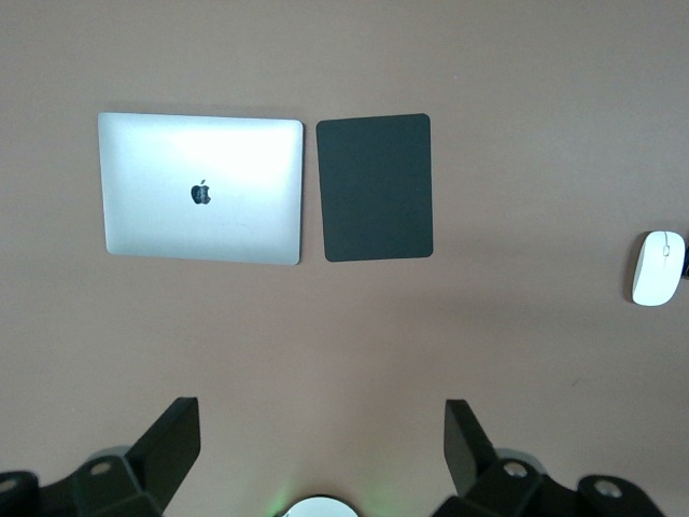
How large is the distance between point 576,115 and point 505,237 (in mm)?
195

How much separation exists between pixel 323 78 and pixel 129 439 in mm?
680

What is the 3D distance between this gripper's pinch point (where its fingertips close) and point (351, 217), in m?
0.481

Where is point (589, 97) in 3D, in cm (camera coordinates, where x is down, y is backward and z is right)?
(-23.2, -58.0, 33.8)

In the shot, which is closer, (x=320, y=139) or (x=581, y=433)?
(x=320, y=139)

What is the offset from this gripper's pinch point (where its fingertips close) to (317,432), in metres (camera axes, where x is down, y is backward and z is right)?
(0.223, -0.538, -0.042)

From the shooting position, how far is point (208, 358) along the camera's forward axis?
684 millimetres

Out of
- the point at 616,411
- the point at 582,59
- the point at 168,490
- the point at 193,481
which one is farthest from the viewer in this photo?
the point at 193,481

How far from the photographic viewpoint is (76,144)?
24.60 inches

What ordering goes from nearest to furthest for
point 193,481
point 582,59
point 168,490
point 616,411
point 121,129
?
1. point 168,490
2. point 582,59
3. point 121,129
4. point 616,411
5. point 193,481

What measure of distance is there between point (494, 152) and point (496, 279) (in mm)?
189

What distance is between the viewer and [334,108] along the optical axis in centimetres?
59.8

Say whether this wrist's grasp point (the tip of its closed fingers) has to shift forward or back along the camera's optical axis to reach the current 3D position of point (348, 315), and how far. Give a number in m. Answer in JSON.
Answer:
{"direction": "forward", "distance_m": 0.494}

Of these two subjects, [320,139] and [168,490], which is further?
[320,139]

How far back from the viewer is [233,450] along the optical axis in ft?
2.350

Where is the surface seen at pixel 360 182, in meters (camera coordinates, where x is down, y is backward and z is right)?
(-0.119, -0.616, 0.018)

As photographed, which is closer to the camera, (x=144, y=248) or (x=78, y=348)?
(x=144, y=248)

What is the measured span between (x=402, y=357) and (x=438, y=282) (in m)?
0.134

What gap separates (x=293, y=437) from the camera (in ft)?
2.317

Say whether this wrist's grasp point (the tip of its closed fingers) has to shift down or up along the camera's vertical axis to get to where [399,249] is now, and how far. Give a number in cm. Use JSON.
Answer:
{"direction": "up", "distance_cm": 8.3}

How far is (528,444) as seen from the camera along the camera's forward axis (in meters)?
0.689

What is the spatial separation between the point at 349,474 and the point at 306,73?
648 mm

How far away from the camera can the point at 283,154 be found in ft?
1.986

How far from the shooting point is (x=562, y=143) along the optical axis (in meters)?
0.593

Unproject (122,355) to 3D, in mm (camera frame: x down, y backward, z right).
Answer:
(155, -690, -376)

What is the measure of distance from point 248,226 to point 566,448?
2.074 feet

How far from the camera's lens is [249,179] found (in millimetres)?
616
